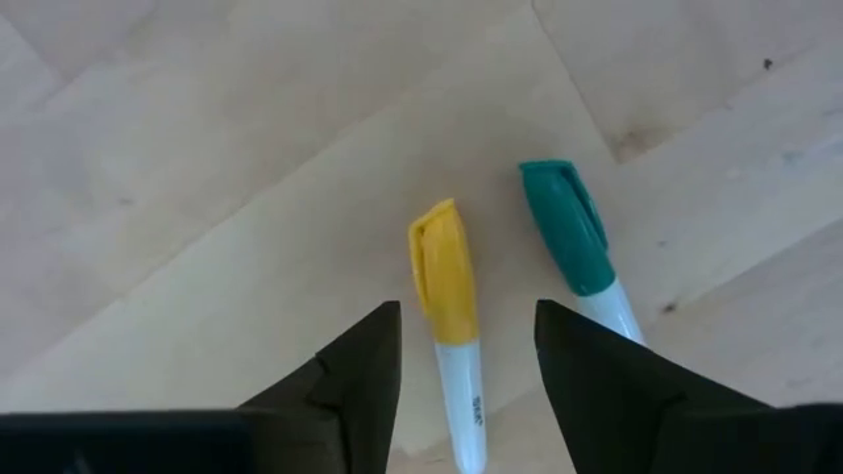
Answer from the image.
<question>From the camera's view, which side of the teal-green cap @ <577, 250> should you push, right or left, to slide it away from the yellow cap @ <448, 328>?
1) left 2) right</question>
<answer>1) left</answer>
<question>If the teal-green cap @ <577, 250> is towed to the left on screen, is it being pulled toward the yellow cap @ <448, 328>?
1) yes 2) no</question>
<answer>1) yes</answer>
